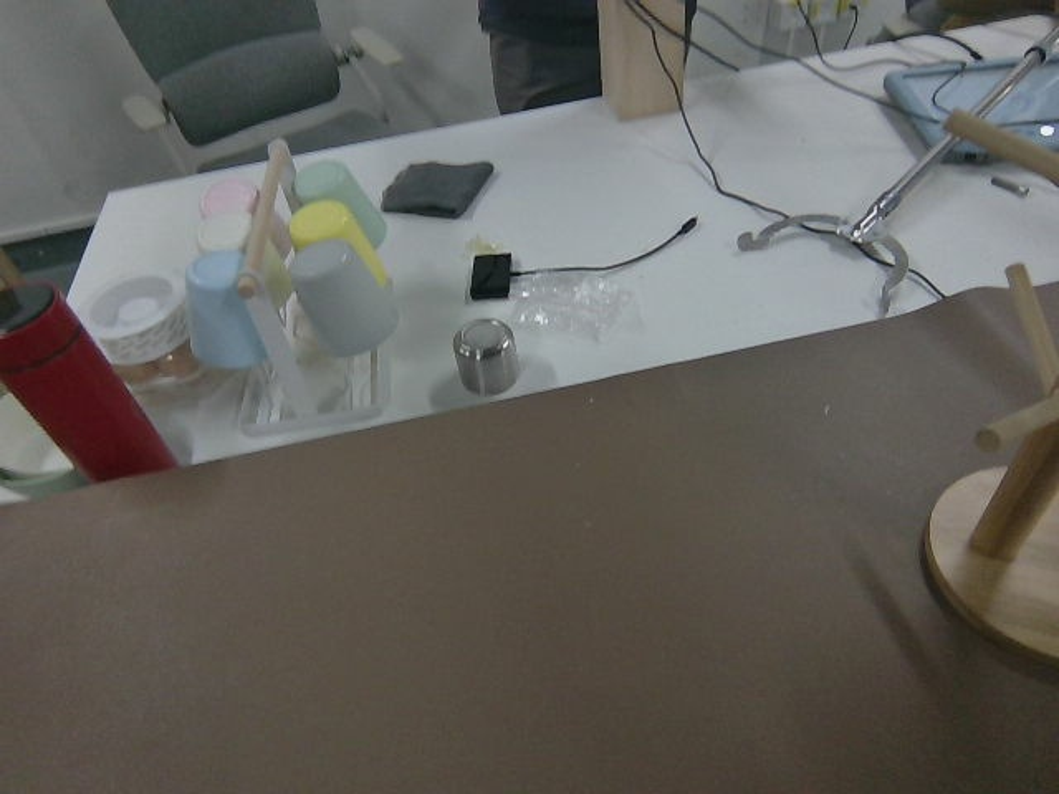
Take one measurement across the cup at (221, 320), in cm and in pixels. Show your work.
Physical span ≈ 10.1 cm
Opposite edges: (205, 255), (233, 367)
Span in the image = sqrt((233 - 205)^2 + (367 - 255)^2) = 115 px
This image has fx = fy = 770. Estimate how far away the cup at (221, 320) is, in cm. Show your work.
Depth = focal length * physical span / span in the image = 770 * 10.1 / 115 = 67.6 cm
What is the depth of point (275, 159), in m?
0.78
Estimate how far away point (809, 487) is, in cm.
48.5
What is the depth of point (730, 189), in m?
0.94
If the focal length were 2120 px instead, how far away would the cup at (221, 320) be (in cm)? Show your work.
Depth = focal length * physical span / span in the image = 2120 * 10.1 / 115 = 186.2 cm
